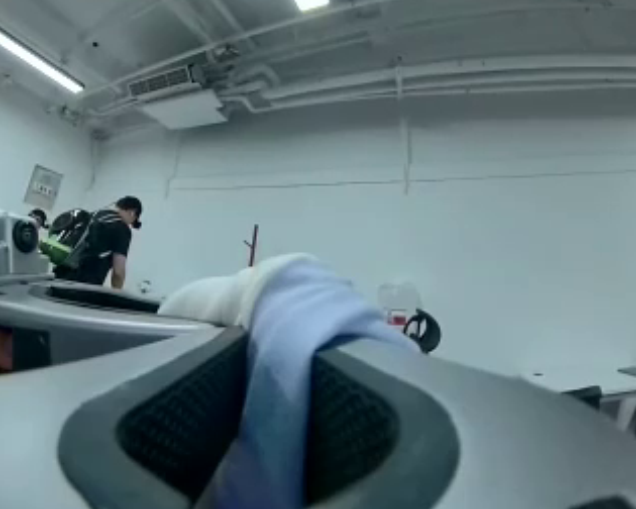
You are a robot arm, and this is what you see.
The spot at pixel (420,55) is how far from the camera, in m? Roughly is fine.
around 2.31 m
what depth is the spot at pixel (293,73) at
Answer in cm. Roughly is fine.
around 248 cm
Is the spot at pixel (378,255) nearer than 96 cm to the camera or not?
no
